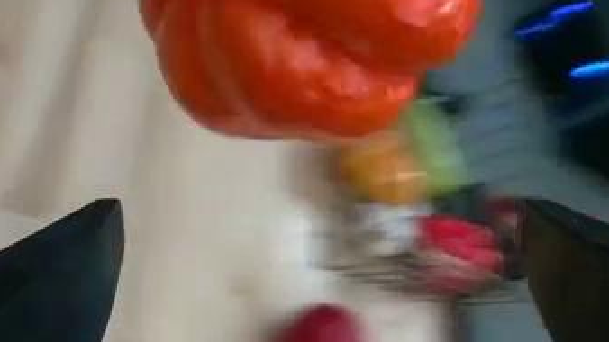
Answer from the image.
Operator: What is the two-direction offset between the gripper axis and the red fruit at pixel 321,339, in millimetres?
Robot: The gripper should go 18 millimetres to the right and 222 millimetres down.
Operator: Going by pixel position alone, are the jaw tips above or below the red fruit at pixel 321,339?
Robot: The jaw tips appear above the red fruit at pixel 321,339 in the picture.
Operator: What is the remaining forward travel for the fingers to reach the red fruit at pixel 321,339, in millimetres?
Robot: About 233 millimetres, forward only.
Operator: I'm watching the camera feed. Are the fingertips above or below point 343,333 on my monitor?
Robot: The fingertips appear above point 343,333 in the image.
